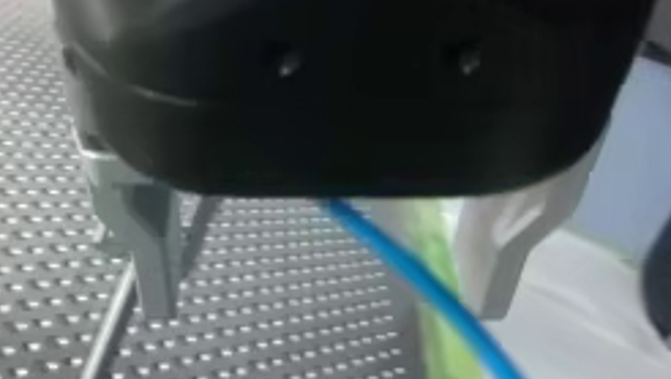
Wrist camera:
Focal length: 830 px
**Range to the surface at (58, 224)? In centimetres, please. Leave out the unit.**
46.6

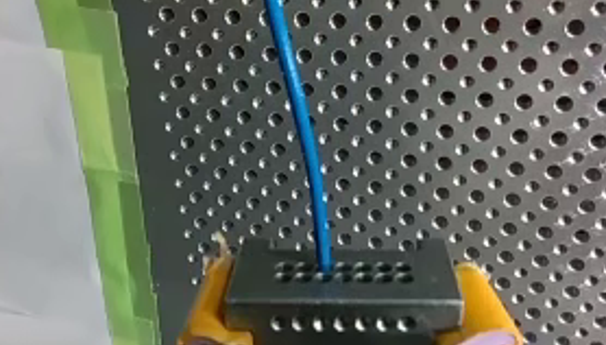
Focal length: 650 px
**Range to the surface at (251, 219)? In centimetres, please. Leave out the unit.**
43.3

